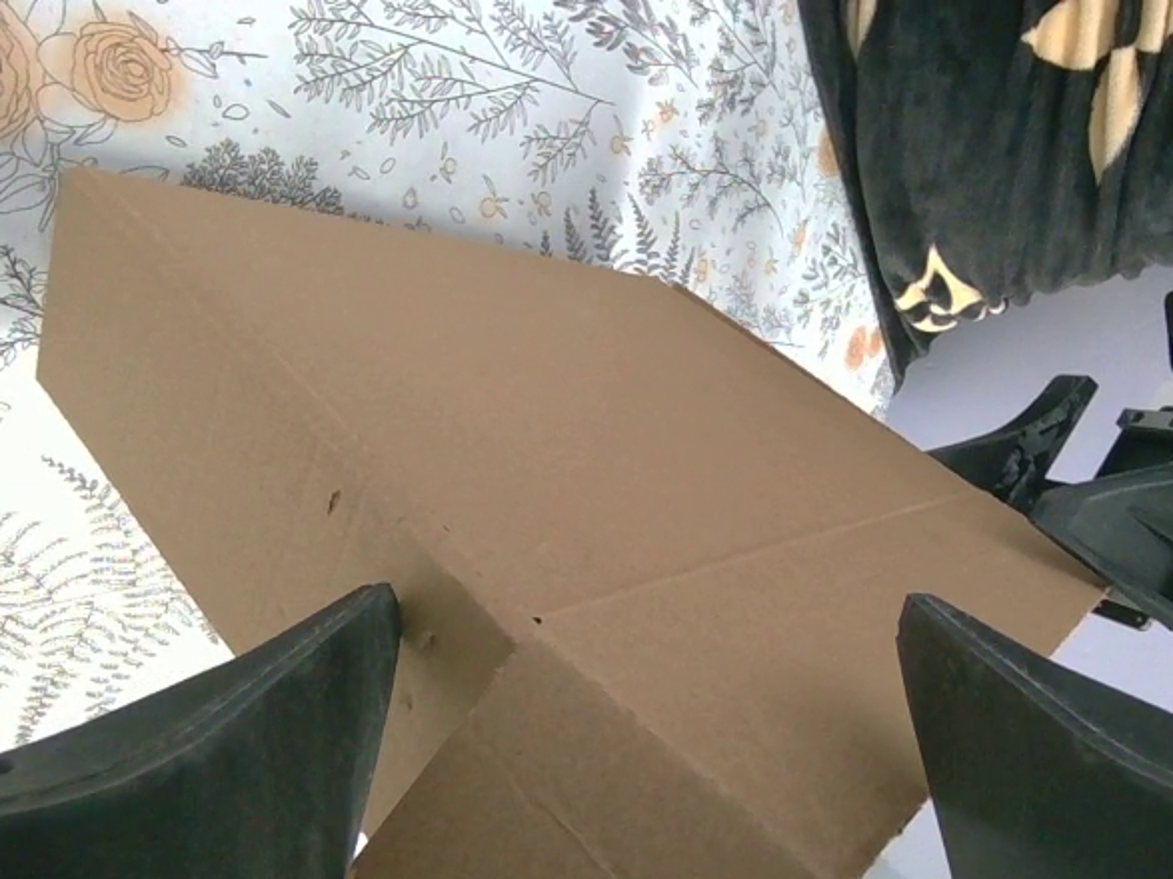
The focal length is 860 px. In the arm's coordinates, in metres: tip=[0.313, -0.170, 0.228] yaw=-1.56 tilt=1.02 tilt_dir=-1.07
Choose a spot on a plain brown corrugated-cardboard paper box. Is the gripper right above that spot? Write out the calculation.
Plain brown corrugated-cardboard paper box: pixel (466, 420)
Where the gripper would land: (654, 596)
Gap right in the image ≈ 0.013 m, after correcting for the viewing angle (in raw pixels, the point is left of the landing spot)
Gap up in the image ≈ 0.015 m
Image right, in the arm's axes = (cos(yaw), sin(yaw)) = (cos(-1.56), sin(-1.56)) = (0.011, -1.000)
Image up, in the arm's axes = (-sin(yaw), cos(yaw)) = (1.000, 0.011)
Move = gap right * image right + gap up * image up = 0.013 * (0.011, -1.000) + 0.015 * (1.000, 0.011) = (0.015, -0.013) m
Target = tip + move = (0.313, -0.170) + (0.015, -0.013) = (0.328, -0.183) m
Length of the move = sqrt(0.015^2 + (-0.013)^2) = 0.01985 m
Lined up (within 0.02 m)? 0.01985 < 0.02, so yes
